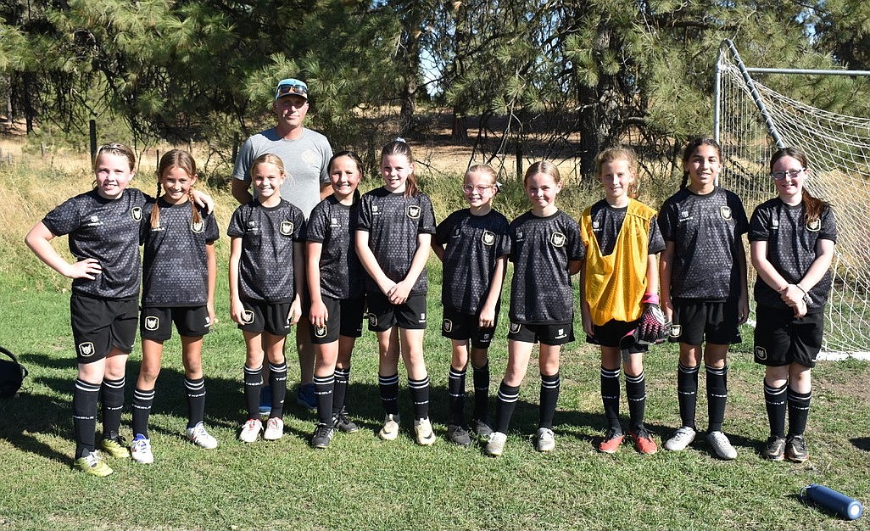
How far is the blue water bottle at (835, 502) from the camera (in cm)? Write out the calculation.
Endpoints: (802, 488), (861, 514)
True span: about 27.9 cm
Span in the image = sqrt((861 - 802)^2 + (514 - 488)^2) = 64 px
Focal length: about 820 px
Distance from the camera = focal length * true span / span in the image = 820 * 27.9 / 64 = 357.5 cm
